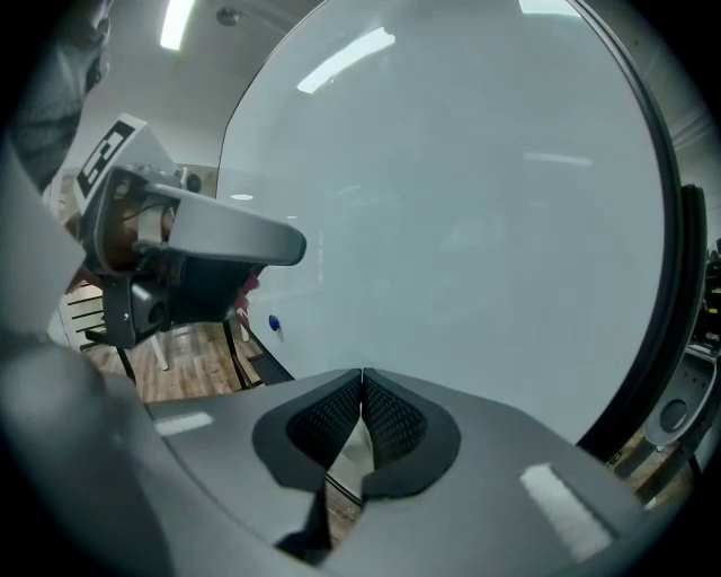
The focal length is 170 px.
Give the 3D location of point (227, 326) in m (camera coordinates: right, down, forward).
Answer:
(-0.809, 0.234, 0.862)

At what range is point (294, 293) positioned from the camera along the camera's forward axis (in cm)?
23.0

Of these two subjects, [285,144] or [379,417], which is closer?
[379,417]

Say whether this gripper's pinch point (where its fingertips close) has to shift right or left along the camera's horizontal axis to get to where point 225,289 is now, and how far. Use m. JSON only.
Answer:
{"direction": "left", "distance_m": 0.086}

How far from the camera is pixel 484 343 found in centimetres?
9.4

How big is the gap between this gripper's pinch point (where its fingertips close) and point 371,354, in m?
0.055

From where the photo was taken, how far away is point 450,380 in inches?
4.40

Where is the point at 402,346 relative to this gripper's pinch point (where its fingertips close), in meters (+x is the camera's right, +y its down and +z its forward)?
(0.042, -0.004, 0.028)

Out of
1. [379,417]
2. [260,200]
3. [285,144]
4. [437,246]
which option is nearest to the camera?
[379,417]

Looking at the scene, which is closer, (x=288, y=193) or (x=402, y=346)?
(x=402, y=346)

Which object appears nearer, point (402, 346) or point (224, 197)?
point (402, 346)

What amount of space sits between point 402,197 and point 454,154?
0.046 metres

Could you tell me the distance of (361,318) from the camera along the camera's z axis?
0.159 meters

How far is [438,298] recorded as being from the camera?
111 millimetres

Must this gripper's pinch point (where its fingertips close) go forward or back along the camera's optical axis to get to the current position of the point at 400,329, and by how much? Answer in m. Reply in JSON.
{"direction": "forward", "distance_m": 0.027}

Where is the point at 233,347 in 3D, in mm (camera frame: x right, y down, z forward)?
(-809, 383, 904)

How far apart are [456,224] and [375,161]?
85 millimetres

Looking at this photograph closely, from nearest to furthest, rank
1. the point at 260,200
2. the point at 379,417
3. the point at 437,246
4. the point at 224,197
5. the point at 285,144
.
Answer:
the point at 379,417 < the point at 437,246 < the point at 285,144 < the point at 260,200 < the point at 224,197

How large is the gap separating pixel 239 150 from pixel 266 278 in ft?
1.487

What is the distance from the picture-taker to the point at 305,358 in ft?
0.784

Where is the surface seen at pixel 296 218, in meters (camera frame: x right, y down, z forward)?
(-0.082, -0.089, 0.203)

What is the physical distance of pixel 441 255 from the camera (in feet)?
0.347

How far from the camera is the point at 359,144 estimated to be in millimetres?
128

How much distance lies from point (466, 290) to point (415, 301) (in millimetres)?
38

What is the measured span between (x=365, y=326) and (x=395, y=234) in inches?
3.38

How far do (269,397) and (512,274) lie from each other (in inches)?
5.69

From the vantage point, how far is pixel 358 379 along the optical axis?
0.318ft
